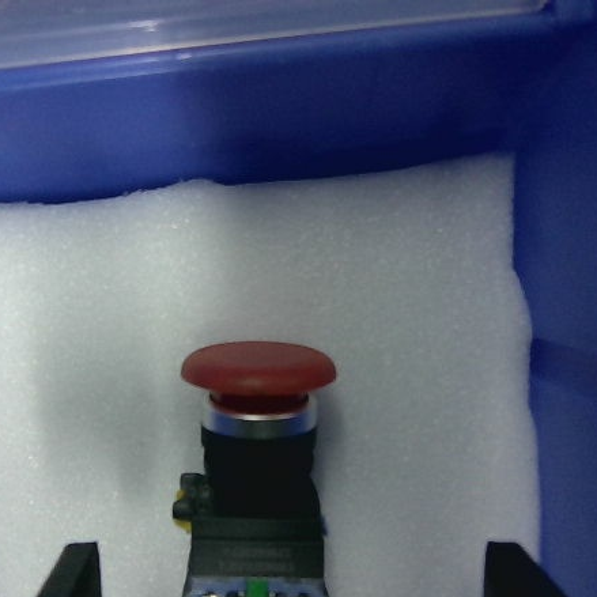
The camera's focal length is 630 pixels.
How far is the red button at (x=259, y=464) from the end of the gripper fingers? approximately 2.7 centimetres
